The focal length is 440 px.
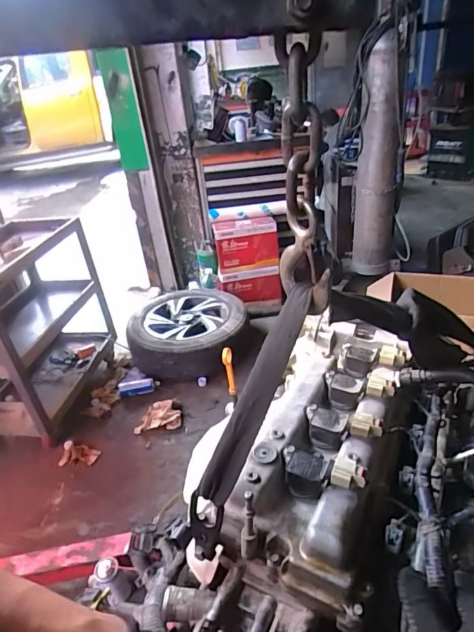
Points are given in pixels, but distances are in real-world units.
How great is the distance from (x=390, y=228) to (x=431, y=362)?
2317mm

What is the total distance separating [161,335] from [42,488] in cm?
87.1

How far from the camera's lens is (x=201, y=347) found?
6.963ft

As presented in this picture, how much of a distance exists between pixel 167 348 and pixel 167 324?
0.934 ft

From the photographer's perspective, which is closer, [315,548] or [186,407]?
[315,548]

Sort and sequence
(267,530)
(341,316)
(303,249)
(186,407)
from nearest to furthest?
(303,249)
(267,530)
(341,316)
(186,407)

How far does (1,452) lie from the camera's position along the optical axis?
183.7 centimetres

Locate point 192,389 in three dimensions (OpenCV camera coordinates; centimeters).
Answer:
(-21.6, 35.6, 213.9)

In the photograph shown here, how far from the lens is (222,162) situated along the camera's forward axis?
2.512m

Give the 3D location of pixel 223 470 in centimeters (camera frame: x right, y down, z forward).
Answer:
(-1.4, 15.9, 45.3)

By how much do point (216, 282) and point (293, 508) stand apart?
7.515 feet

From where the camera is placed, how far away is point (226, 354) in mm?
789

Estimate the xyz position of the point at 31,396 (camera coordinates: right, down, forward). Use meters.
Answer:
(-0.838, 0.330, 1.793)

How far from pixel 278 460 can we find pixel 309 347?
289 mm

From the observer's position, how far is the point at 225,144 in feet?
8.267

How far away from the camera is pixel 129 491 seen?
1.647m

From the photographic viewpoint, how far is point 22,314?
2.286m

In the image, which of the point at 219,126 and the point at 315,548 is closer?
the point at 315,548

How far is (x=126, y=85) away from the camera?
2470mm

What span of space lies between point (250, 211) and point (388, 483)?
7.397 feet

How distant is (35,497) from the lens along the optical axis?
5.463 ft

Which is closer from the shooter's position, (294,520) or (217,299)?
(294,520)

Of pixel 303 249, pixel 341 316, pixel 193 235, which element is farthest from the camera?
pixel 193 235
